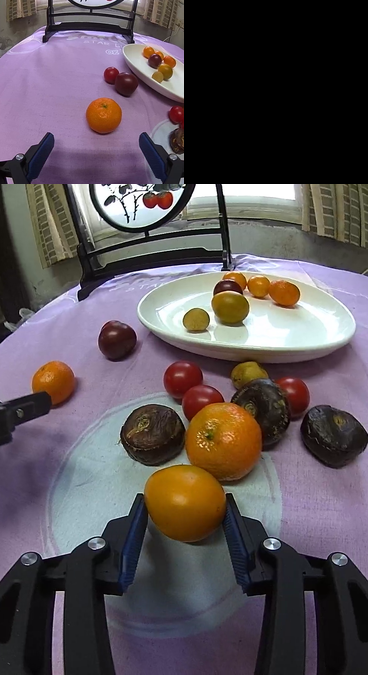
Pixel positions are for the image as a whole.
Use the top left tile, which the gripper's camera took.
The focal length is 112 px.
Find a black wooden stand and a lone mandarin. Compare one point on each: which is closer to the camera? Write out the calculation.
Black wooden stand: at (88, 29), depth ≈ 39.2 cm
Lone mandarin: at (104, 115), depth ≈ 12.6 cm
Depths: 12.6 < 39.2
Closer to the camera: lone mandarin
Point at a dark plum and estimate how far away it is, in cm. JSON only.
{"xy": [126, 83], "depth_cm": 17.7}
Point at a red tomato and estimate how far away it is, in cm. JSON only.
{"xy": [111, 75], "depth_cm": 20.1}
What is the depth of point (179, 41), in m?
0.866
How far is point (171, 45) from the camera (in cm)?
49.2
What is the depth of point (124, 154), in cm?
12.9
